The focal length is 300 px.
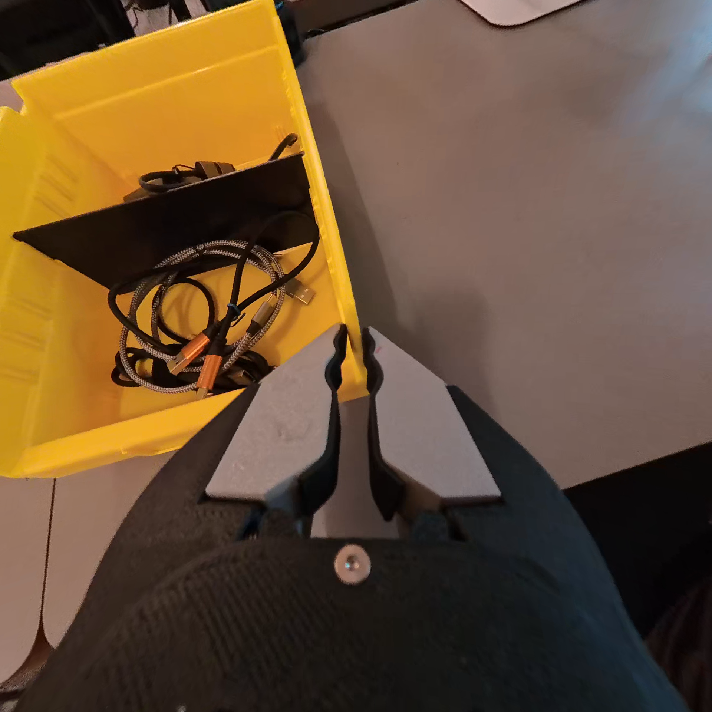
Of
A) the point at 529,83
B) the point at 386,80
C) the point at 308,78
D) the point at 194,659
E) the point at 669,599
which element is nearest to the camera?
the point at 194,659

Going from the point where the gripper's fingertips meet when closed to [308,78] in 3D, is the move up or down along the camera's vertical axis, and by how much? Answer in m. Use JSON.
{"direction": "up", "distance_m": 0.323}

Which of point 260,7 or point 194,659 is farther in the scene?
point 260,7

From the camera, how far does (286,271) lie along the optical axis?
248mm

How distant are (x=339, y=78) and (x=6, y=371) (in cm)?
42.6

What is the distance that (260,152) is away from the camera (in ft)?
0.974

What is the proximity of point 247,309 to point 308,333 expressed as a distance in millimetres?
57

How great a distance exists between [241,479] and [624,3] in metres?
0.596

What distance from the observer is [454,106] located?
12.13 inches

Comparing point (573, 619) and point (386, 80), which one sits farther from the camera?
point (386, 80)

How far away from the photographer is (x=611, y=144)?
0.262 m

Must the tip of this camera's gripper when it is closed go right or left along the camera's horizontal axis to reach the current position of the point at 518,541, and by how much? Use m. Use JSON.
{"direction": "right", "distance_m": 0.031}

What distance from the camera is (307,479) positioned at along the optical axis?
0.224 feet

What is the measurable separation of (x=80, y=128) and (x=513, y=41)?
1.468 ft

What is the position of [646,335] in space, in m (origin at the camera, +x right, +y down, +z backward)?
(0.191, -0.013, -0.197)

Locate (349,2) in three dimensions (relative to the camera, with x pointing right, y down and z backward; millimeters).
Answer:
(-10, -496, -420)

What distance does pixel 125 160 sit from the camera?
0.278 m

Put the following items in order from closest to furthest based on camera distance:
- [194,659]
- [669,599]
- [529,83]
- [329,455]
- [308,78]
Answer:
[194,659] → [329,455] → [669,599] → [529,83] → [308,78]

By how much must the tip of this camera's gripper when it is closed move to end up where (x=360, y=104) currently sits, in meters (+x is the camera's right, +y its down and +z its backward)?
(0.005, -0.265, -0.179)

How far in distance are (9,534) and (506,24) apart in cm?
66.4

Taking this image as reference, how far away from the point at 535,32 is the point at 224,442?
1.715 ft

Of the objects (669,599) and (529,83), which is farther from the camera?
(529,83)

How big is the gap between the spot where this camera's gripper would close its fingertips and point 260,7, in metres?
0.256

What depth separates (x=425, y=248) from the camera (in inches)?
9.75

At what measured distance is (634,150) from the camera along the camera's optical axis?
0.839 ft

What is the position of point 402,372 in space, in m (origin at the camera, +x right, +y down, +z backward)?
(0.016, 0.005, -0.100)

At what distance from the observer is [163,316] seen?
0.246m
